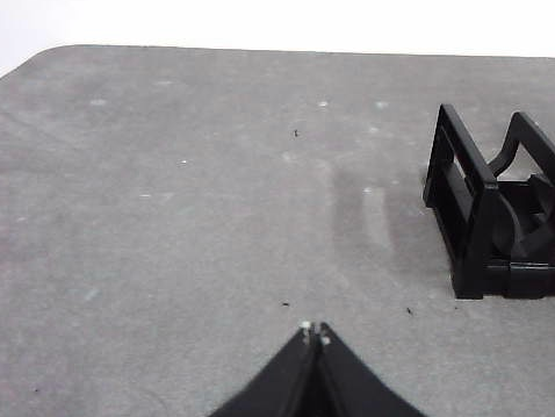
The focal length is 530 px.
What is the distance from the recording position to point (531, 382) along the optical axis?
253 millimetres

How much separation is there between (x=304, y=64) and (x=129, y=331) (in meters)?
0.493

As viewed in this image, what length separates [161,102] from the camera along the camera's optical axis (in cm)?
57.3

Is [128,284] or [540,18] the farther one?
[540,18]

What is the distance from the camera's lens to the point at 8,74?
64.3cm

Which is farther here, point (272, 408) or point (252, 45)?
point (252, 45)

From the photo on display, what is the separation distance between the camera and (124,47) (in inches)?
29.29

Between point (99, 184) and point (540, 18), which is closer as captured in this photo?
point (99, 184)

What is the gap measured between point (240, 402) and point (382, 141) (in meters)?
0.430

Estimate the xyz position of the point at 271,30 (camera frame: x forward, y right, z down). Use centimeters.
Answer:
(73.8, -0.8, -24.3)

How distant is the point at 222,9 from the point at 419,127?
346 mm

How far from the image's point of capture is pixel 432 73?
667mm

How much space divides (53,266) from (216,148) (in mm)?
189

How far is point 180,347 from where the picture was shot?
0.901 ft

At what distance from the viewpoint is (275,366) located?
0.104 m

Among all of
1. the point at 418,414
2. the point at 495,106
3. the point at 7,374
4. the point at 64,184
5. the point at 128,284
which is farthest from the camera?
the point at 495,106

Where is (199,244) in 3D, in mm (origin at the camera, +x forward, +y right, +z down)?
(353, -52, 24)

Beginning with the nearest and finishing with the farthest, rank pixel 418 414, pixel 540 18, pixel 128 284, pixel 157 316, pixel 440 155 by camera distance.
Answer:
1. pixel 418 414
2. pixel 157 316
3. pixel 128 284
4. pixel 440 155
5. pixel 540 18

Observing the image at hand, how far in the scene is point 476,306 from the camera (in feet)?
0.989

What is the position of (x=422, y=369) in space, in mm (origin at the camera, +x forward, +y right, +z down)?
(261, 74, 82)

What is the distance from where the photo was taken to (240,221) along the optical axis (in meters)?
0.377

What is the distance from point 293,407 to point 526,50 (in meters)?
0.773

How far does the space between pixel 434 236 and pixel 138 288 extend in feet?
0.654
